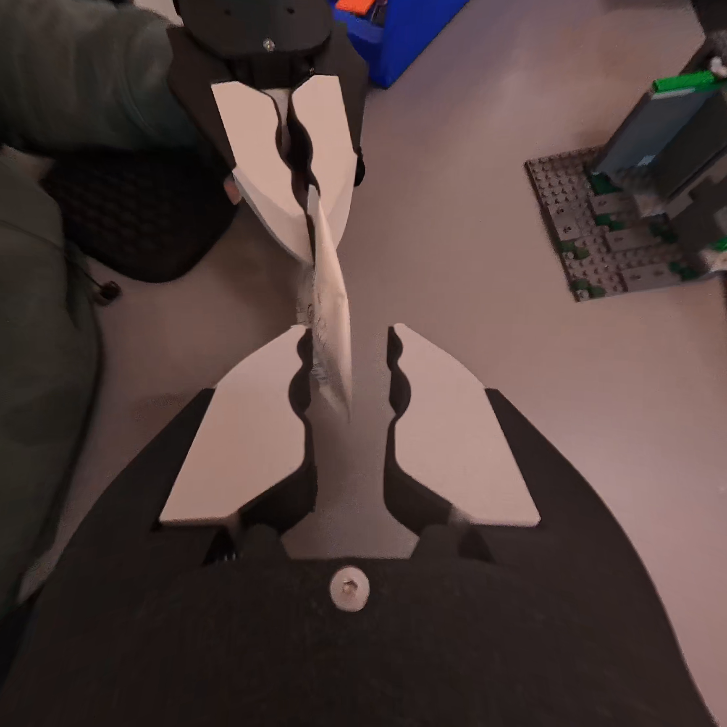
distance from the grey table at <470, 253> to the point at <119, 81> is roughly 288 mm
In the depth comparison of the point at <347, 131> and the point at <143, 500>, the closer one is the point at <143, 500>.
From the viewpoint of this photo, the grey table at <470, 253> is 266 mm away.
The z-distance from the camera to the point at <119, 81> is 230 mm.
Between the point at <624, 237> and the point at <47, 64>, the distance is 449 mm.
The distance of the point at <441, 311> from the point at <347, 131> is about 137 mm.
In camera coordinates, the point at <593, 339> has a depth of 246 mm.
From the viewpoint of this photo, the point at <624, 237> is 255 mm away.
